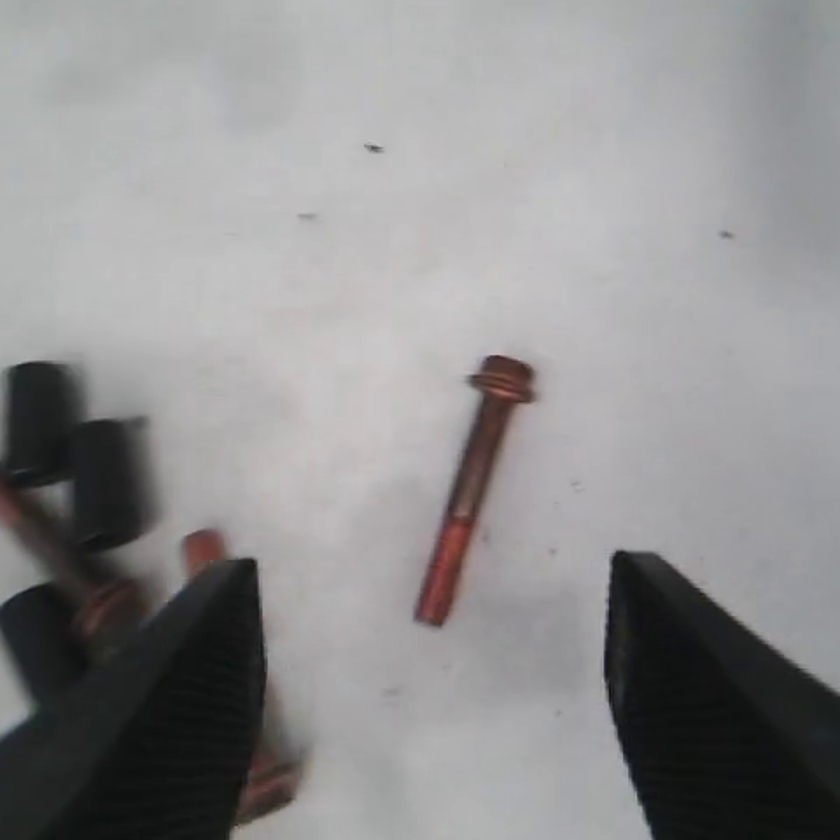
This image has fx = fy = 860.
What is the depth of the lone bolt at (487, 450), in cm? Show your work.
True size ~ 8.2 cm
Edge pixels: (447, 621), (509, 358)
Apparent size = sqrt((509 - 447)**2 + (621 - 358)**2) = 270 px
Depth = focal length * true size / apparent size = 860 * 8.2 / 270 = 26.1 cm
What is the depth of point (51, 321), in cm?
31.2
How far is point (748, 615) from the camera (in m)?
0.24
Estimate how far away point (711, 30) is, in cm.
31.0
